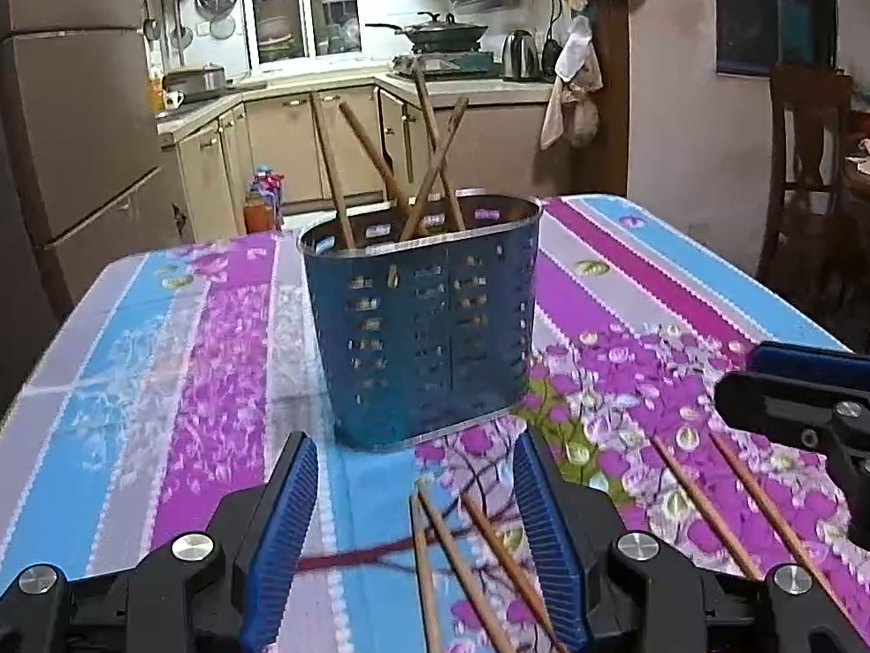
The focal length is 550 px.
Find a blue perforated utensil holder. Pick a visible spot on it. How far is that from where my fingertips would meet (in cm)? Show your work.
Where the fingertips would meet: pixel (411, 441), depth ≈ 13.1 cm
Blue perforated utensil holder: pixel (422, 325), depth ≈ 32.3 cm
Forward = object depth − fingertip depth = 32.3 − 13.1 = 19.2 cm
Right of the fingertips ≈ 0.6 cm
Down from the fingertips ≈ -1.9 cm
Straight-line distance = √(forward² + right² + down²) = √(19.2² + 0.6² + (-1.9)²) = 19.3 cm
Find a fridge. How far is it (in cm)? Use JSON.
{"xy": [9, 149], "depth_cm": 67.8}
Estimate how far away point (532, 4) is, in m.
1.958
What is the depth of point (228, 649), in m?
0.064
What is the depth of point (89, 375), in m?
0.454
